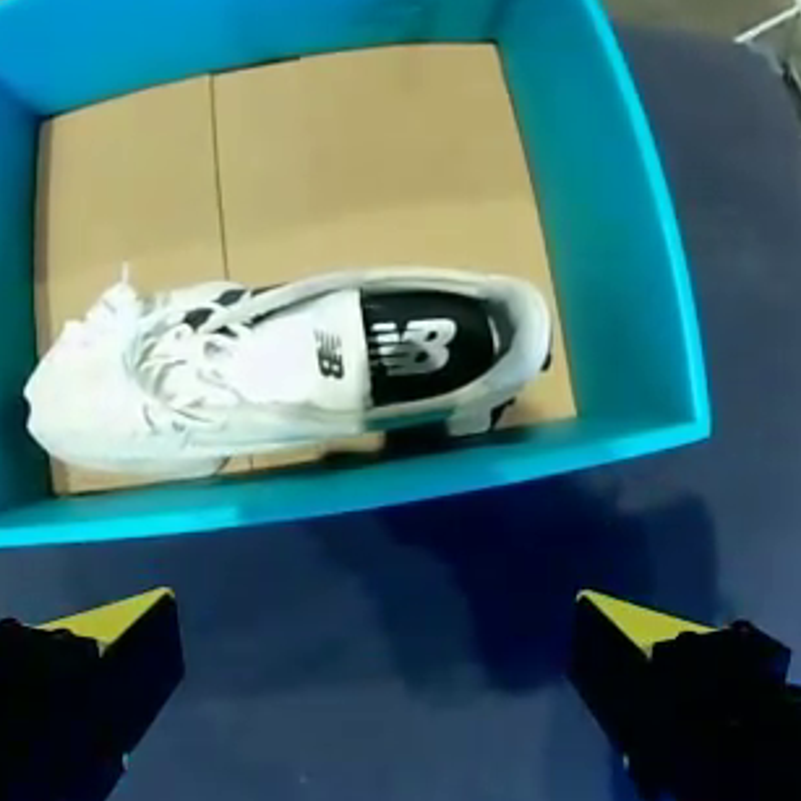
Question: In actual dimensions, is the tongue or the shoe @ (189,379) shorter in length?
Answer: The tongue

Question: So if the shoe @ (189,379) were to go to where the tongue @ (303,358) is, what's that move in the camera's left/right, up/down and forward/back? Measure in inches.
Answer: 2.1 inches to the right, 0.3 inches up and 0.1 inches back

